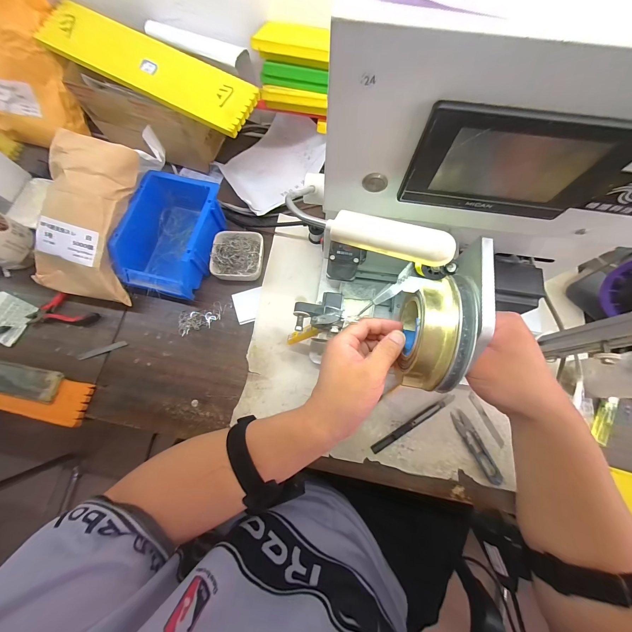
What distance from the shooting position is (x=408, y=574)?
46.0 cm

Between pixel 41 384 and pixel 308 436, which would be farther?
pixel 41 384

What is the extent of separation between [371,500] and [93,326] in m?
0.57

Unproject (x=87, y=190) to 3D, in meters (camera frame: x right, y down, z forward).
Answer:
(-0.312, -0.172, 0.377)

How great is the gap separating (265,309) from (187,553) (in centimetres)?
31.4

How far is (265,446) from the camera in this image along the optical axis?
0.27 m

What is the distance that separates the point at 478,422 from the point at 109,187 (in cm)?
62.9

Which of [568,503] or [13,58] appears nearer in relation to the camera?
[568,503]

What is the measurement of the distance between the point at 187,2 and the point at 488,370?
635 mm

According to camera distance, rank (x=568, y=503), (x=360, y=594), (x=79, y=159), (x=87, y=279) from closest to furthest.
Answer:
1. (x=568, y=503)
2. (x=360, y=594)
3. (x=79, y=159)
4. (x=87, y=279)

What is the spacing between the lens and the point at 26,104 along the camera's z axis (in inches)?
19.29

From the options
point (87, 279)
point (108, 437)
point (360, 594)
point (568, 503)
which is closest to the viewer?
point (568, 503)

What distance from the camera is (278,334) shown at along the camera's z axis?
0.44 m

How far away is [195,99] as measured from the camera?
1.291 ft

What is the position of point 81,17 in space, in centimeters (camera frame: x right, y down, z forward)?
(-35.6, -45.3, 41.8)

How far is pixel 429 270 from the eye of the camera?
0.27 metres

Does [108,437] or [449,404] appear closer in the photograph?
[449,404]

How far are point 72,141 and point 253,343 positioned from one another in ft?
1.20

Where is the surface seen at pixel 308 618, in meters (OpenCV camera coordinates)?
(-0.007, 0.271, 0.246)

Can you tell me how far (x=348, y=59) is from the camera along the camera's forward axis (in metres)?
0.15

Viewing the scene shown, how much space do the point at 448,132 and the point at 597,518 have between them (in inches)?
12.98

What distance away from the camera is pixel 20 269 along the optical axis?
1.564 ft

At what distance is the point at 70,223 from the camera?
0.38m
